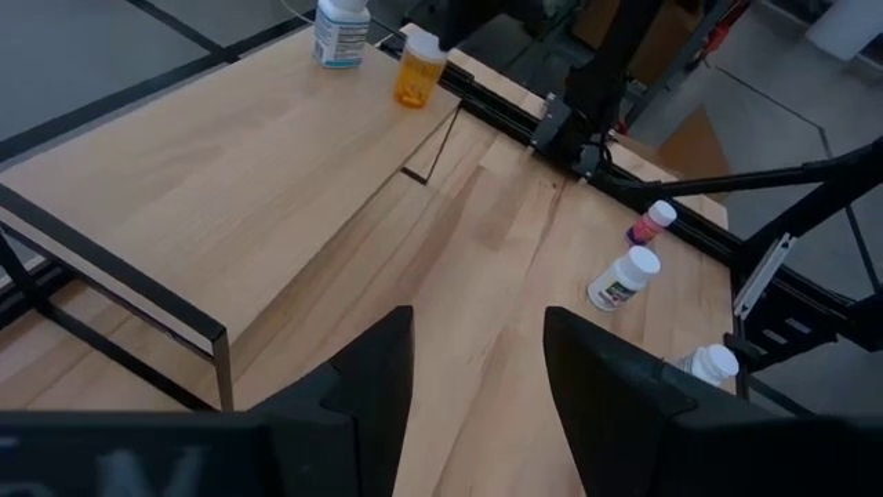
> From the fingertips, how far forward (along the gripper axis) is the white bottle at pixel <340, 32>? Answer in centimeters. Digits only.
41.3
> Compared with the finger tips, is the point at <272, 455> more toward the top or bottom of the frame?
bottom
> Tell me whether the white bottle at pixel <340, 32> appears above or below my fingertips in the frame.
above
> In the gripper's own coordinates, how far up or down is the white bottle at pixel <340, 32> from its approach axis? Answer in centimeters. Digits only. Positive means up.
11.2
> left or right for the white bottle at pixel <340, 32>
left
